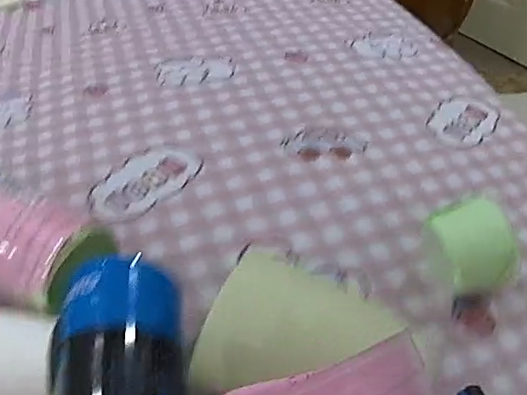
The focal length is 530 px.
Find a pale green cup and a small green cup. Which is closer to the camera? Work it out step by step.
Pale green cup: pixel (285, 326), depth ≈ 22.6 cm
Small green cup: pixel (475, 243), depth ≈ 30.3 cm
Comparison: 22.6 < 30.3
Closer: pale green cup
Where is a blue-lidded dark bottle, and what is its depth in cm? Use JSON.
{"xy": [115, 348], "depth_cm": 22.2}
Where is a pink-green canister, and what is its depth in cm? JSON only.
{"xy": [5, 231], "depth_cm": 26.0}
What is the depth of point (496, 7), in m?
2.098
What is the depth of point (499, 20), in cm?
212.6
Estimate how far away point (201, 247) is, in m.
0.347
